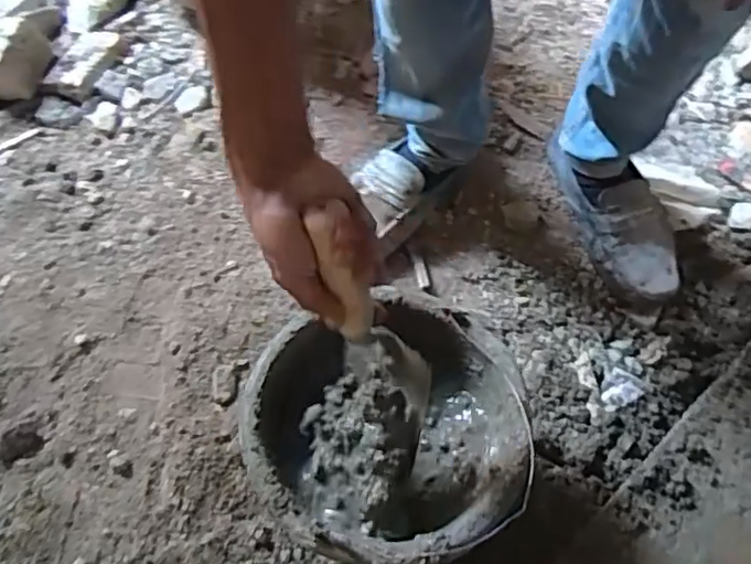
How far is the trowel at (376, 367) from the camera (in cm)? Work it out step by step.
Edges: (342, 205), (349, 527)
Physical size ≈ 25.8 cm
Size in the image = √((349 - 342)² + (527 - 205)²) = 322 px
Focal length ≈ 670 px
Distance = focal length × physical size / size in the image = 670 × 25.8 / 322 = 53.7 cm
